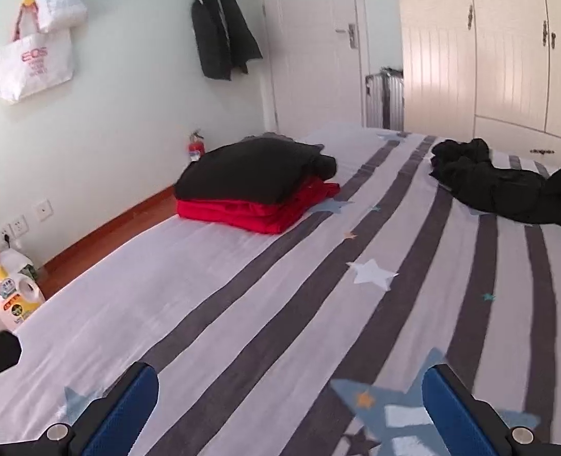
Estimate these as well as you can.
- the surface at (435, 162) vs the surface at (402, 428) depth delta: 51 cm
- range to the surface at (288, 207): 57 cm
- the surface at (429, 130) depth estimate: 154 cm
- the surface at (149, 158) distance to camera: 187 cm
